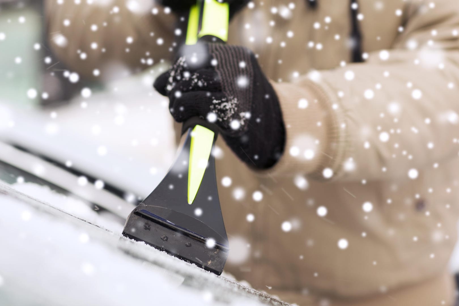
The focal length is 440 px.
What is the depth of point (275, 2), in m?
0.531
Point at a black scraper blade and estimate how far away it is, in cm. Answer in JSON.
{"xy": [183, 217], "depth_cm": 37.1}
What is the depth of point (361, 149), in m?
0.434
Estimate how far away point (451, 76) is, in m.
0.465
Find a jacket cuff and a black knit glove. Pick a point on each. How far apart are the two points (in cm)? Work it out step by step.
Jacket cuff: pixel (310, 131), depth ≈ 43.3 cm
Black knit glove: pixel (227, 99), depth ≈ 39.8 cm
Offset in the image plane ≈ 8.6 cm
Depth offset = 43.3 − 39.8 = 3.5 cm
Total distance = √(offset in the image plane² + depth offset²) = √(8.6² + 3.5²) = 9.3 cm
